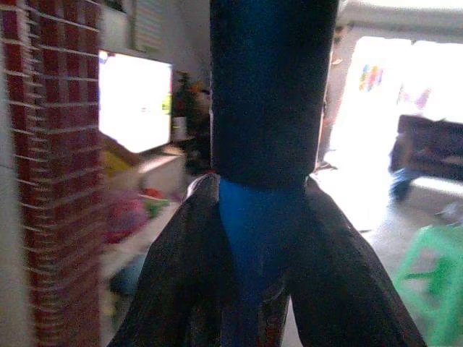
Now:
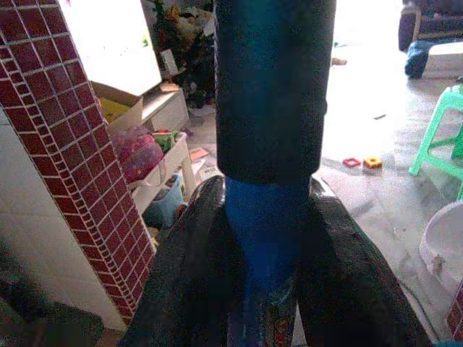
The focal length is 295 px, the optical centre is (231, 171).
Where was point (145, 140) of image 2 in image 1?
[134, 204]
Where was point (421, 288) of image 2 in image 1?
out of view
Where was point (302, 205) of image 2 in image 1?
on the gripper
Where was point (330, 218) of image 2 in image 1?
on the gripper
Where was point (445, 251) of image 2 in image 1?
out of view
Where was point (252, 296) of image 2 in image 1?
on the gripper
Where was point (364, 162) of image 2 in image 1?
hidden
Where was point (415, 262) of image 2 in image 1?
out of view
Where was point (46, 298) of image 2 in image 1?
out of view
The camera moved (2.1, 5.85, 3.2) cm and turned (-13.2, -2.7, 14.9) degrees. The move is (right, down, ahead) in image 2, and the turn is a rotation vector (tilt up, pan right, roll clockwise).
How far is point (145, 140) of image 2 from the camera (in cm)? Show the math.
In image 1: (134, 204)
Lens distortion: small
Without the rotation = (134, 204) rotated by (13.2, 2.7, -14.9) degrees = (153, 158)
Shift in y = 158 − 140 = 18 px
Pixels from centre = 158 − 171 = -13 px
Depth = (focal length × move down − pixels from centre × move ahead) / shift = (295 × 5.85 − (-13) × 3.2) / 18 = (1725.75 − (-41.6)) / 18 = 1767.35 / 18 = 98.2 cm
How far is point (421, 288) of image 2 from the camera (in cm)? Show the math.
In image 1: out of view, so can't triangulate
Depth ≈ 92.0 cm
